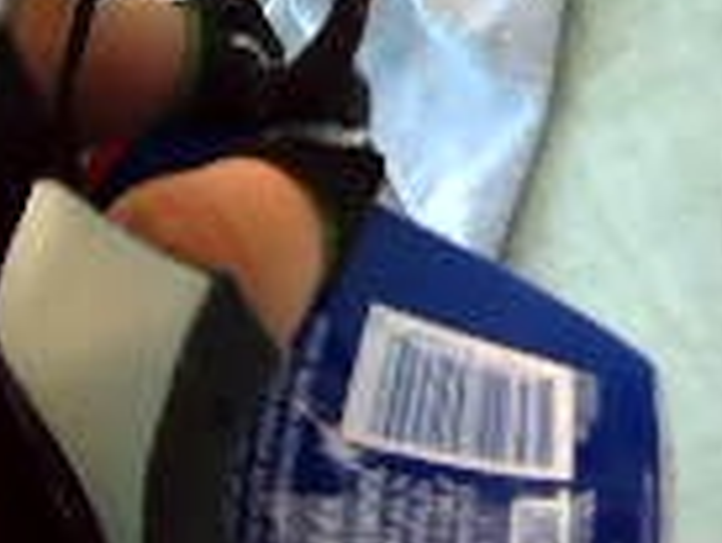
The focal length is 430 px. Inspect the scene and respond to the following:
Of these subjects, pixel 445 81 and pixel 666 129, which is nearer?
pixel 666 129

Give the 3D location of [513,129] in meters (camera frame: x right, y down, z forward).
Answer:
(0.055, -0.053, 0.150)

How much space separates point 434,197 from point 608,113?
0.093 m

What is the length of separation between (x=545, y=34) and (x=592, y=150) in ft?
0.150

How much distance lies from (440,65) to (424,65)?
0.034 ft

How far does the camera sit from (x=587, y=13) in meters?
0.115

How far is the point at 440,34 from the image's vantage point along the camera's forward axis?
0.443 ft

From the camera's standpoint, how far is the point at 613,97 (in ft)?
0.387

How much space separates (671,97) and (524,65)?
53 mm

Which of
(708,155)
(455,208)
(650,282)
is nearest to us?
(708,155)

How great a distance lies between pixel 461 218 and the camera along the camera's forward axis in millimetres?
183

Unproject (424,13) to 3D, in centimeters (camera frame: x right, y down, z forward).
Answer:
(1.4, -8.6, 13.4)

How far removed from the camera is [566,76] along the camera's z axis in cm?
13.2

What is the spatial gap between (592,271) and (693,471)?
0.365ft

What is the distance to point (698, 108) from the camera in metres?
0.093

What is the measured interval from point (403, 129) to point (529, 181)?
0.238 ft

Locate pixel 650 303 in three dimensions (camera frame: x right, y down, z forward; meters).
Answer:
(0.102, 0.016, 0.135)

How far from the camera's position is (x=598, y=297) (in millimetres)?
156

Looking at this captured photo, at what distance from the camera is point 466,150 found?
0.573ft

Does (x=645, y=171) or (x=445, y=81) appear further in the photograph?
(x=445, y=81)

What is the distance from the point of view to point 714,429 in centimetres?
13.3

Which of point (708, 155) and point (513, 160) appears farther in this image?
point (513, 160)

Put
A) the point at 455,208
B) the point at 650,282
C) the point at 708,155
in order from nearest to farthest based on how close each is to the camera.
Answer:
1. the point at 708,155
2. the point at 650,282
3. the point at 455,208
